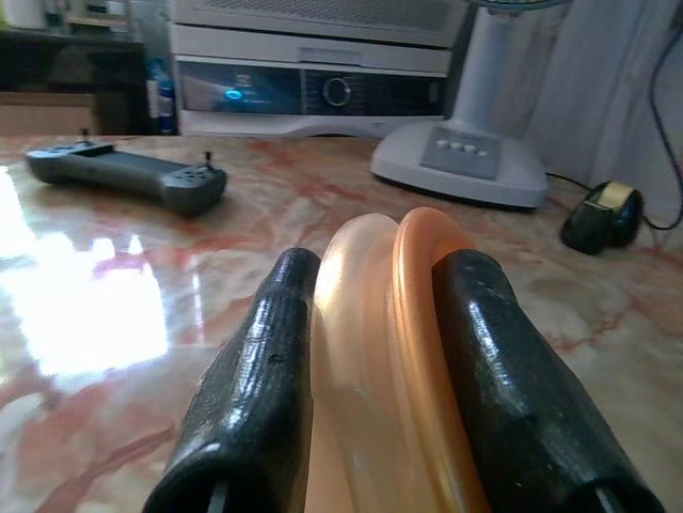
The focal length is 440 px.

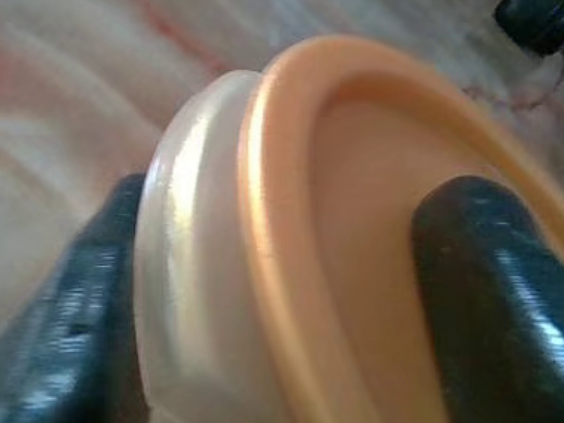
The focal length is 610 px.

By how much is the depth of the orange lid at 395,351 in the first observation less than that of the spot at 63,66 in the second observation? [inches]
2.7
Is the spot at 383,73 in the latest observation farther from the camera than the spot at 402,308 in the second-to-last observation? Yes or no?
Yes
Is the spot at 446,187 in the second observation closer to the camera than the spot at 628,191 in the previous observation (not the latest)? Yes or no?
Yes
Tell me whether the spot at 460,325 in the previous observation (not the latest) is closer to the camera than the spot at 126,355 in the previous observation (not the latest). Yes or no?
Yes
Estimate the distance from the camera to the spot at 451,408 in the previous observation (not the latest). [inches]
2.6
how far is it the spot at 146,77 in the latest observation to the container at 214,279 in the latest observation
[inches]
4.2
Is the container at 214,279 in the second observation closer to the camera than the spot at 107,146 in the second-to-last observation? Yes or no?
Yes
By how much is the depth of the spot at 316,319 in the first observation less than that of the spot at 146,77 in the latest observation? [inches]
3.0
